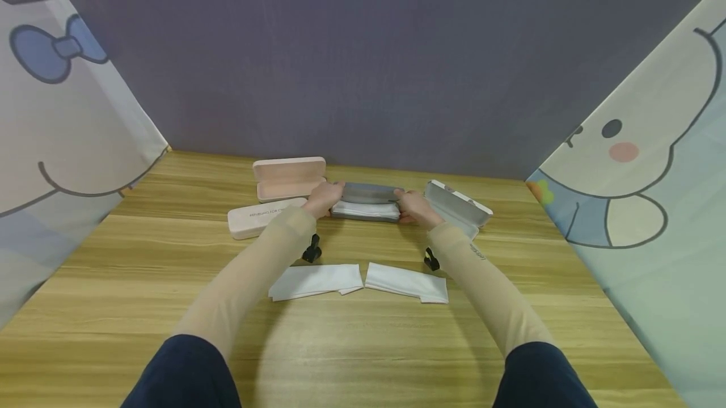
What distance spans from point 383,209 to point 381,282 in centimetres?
19.0

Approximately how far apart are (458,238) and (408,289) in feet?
0.477

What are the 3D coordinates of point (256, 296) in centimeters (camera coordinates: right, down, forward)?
(-13.3, 12.5, 31.0)

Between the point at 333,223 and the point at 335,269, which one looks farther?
the point at 333,223

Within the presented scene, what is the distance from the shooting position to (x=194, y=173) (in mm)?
606

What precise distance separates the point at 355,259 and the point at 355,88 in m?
0.369

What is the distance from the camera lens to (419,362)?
0.386 metres

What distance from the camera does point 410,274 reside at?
1.604ft

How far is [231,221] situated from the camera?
1.605 feet

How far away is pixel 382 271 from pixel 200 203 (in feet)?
1.402

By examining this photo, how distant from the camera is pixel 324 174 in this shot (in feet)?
2.101

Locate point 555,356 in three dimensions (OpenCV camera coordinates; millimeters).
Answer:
(212, 189, 285)

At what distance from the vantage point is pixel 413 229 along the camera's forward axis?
1.868 feet

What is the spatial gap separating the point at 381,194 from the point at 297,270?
264mm

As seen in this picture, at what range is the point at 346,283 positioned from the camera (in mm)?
453

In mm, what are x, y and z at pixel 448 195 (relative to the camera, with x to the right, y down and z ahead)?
(189, -22, 581)

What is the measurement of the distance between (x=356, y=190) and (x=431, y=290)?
0.283 m

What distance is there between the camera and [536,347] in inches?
11.34

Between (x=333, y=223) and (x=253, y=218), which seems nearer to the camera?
(x=253, y=218)

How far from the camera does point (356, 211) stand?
1.857 feet
